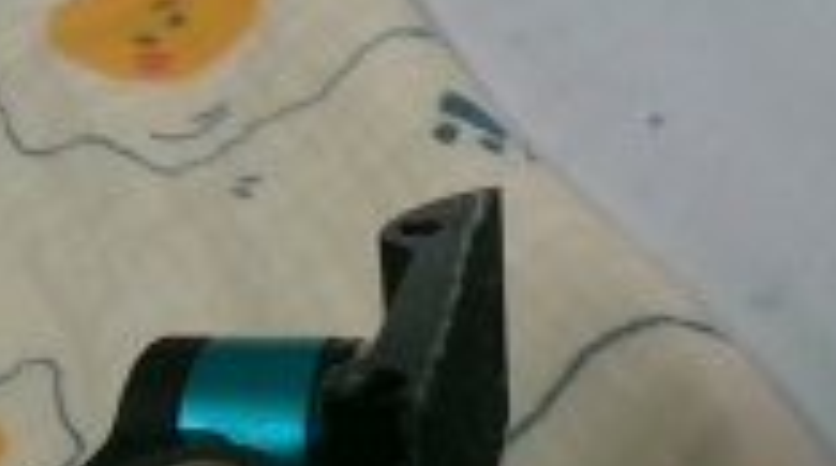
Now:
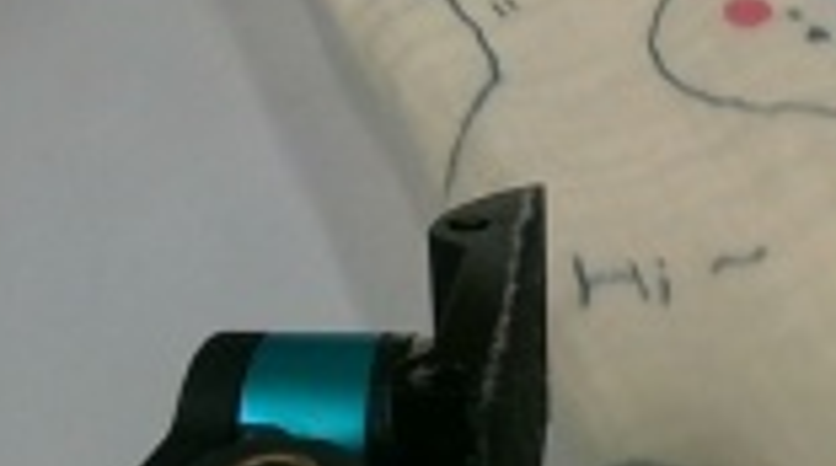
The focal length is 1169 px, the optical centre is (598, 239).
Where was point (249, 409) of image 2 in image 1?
on the gripper
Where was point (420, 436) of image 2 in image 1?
on the gripper
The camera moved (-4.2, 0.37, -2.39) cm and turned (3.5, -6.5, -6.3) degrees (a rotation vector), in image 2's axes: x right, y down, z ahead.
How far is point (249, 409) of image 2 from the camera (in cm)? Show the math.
In image 1: it moves with the camera, so can't triangulate
Estimated depth ≈ 7.7 cm
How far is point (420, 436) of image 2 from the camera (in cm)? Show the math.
In image 1: it moves with the camera, so can't triangulate
Estimated depth ≈ 7.2 cm
